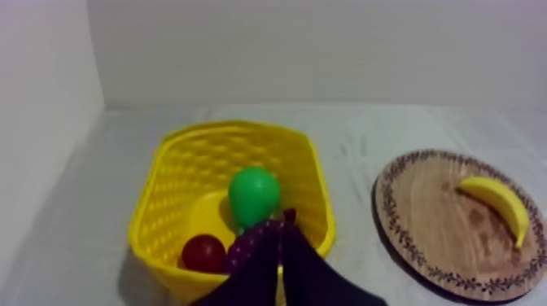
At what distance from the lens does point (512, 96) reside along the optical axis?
708mm

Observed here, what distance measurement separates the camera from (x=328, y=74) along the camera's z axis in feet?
2.238

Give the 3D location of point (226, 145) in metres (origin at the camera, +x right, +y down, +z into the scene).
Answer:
(-0.063, -0.014, 0.427)

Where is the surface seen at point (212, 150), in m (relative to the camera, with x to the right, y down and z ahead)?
(-0.083, -0.008, 0.425)

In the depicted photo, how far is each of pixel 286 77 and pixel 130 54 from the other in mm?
355

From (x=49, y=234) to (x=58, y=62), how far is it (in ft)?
1.005

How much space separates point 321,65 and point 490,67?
47.1 cm

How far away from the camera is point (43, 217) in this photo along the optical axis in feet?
1.309

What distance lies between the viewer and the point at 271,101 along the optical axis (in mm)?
713

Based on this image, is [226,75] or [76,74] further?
[226,75]

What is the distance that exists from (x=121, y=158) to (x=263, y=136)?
28.9cm

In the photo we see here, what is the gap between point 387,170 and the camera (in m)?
0.489

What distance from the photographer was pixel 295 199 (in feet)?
1.304

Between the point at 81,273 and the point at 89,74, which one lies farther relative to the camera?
the point at 89,74

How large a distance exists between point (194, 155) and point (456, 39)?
65.2 centimetres

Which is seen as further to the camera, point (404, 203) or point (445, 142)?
point (445, 142)

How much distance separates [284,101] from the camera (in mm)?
715

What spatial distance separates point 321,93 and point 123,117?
1.505ft

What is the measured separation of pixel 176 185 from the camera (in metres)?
0.392

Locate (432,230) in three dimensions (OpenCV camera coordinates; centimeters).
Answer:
(22.3, 10.5, 39.0)

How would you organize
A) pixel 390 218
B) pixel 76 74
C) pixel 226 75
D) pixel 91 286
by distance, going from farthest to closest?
pixel 226 75 → pixel 76 74 → pixel 390 218 → pixel 91 286

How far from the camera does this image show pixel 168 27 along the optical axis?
59.8cm

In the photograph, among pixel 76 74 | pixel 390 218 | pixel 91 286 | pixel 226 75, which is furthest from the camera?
pixel 226 75
